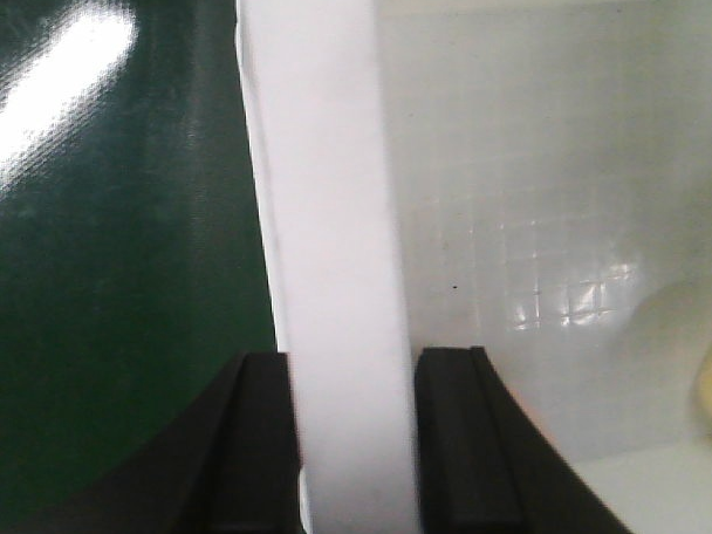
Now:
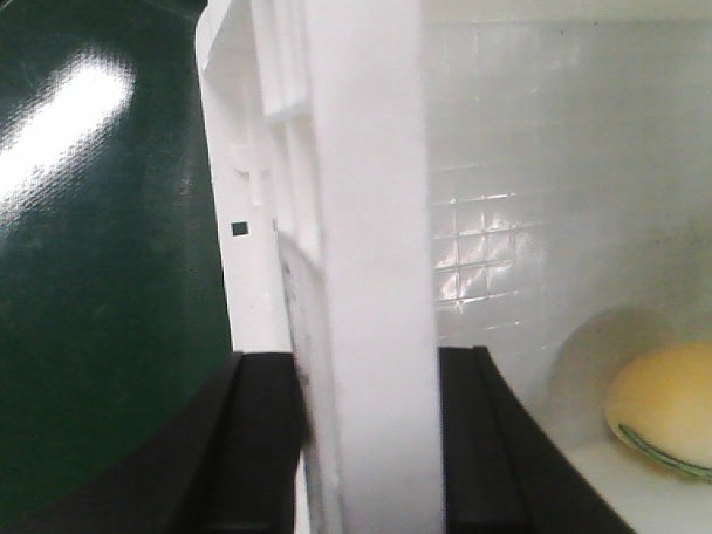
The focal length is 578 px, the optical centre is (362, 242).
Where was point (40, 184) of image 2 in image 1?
[31, 145]
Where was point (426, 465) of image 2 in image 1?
moved
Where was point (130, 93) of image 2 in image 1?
[128, 43]
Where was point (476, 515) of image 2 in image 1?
on the gripper
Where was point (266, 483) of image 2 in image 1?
on the gripper
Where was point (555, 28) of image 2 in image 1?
out of view
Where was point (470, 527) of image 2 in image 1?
on the gripper
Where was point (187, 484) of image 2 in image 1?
on the gripper
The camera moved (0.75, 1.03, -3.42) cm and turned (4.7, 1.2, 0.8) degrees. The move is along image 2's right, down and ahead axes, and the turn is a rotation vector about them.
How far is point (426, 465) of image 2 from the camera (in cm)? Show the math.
Same point in image 1: it moved, so can't triangulate
Depth ~ 7.2 cm
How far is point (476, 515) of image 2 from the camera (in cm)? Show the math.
Same point in image 1: it moves with the camera, so can't triangulate
Depth ~ 6.7 cm
